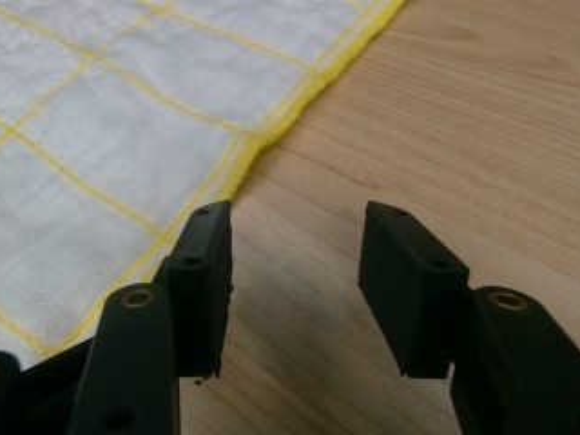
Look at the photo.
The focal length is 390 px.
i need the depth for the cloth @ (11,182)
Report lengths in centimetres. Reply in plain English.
The range from the camera to the cloth @ (11,182) is 13.8 centimetres.
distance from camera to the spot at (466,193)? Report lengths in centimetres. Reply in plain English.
The camera sees the spot at (466,193) at a depth of 14.0 centimetres.
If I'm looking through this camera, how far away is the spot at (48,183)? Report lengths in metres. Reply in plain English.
The spot at (48,183) lies at roughly 0.138 metres from the camera.
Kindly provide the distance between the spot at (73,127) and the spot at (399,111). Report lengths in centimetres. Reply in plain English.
As the crow flies, the spot at (73,127) to the spot at (399,111) is 12.9 centimetres.
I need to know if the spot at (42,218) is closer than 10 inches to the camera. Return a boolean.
true
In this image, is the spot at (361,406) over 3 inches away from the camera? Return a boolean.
true
